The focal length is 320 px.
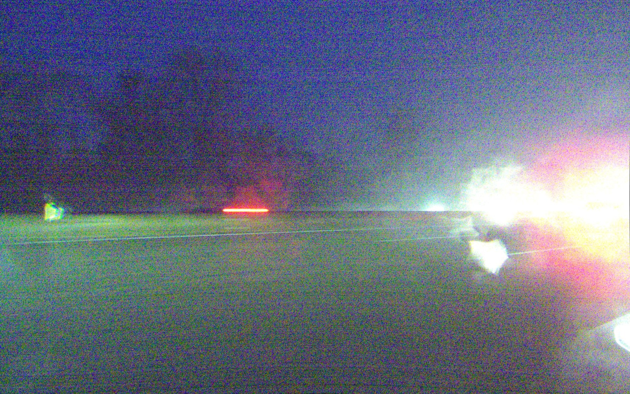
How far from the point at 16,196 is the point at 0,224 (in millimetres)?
12707

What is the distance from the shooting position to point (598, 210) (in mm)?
16218

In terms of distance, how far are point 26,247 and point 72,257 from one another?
8.29 ft

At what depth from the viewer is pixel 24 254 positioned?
769cm

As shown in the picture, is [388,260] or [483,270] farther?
[388,260]

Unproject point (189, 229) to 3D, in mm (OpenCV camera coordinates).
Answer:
(-5123, 1153, 12965)

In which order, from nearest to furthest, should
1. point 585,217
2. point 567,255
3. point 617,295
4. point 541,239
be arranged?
point 617,295, point 567,255, point 541,239, point 585,217

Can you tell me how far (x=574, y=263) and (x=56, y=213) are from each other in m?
17.7

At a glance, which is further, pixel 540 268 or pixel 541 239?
pixel 541 239

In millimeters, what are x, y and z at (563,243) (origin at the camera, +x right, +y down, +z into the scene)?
(8812, 1497, 11553)

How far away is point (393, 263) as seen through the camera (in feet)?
24.4

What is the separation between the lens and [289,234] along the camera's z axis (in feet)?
42.3

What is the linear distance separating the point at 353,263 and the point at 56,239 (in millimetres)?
9573

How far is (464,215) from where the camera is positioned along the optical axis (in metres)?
22.2

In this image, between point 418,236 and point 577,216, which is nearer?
point 418,236

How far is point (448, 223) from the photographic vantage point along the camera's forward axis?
2006 cm

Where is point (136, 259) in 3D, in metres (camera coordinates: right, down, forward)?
(-4.18, 1.34, 7.47)

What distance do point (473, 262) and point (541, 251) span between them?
3595mm

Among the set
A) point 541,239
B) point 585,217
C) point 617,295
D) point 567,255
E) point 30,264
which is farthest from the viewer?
point 585,217

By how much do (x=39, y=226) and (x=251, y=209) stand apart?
8850 mm

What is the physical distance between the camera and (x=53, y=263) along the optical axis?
22.2ft

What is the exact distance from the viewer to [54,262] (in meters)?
6.91

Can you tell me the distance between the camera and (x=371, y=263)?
24.3 feet
